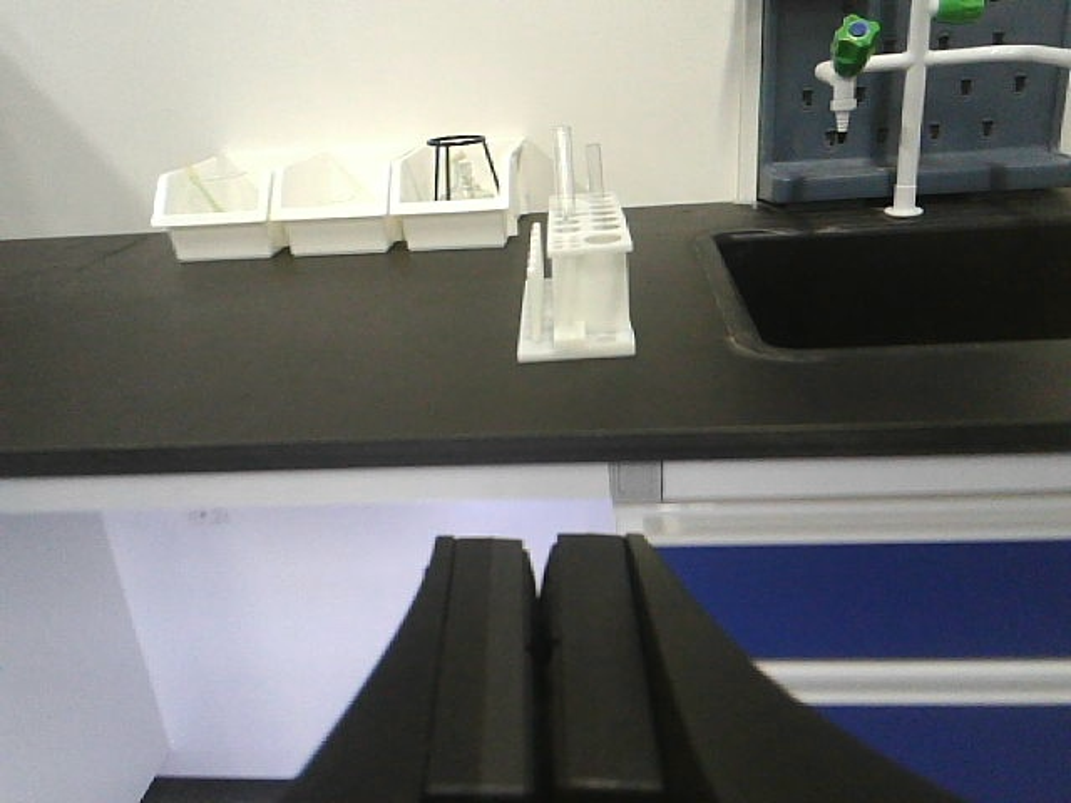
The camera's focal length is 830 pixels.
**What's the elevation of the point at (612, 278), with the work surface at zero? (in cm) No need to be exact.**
6

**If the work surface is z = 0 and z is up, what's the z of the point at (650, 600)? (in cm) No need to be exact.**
19

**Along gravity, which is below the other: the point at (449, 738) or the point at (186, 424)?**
point at (186, 424)

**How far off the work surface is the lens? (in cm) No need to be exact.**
26

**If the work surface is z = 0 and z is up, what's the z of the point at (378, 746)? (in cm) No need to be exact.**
20

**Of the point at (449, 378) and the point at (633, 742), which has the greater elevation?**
point at (633, 742)

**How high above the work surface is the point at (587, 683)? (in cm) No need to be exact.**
19

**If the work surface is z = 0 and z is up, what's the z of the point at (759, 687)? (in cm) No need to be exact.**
20

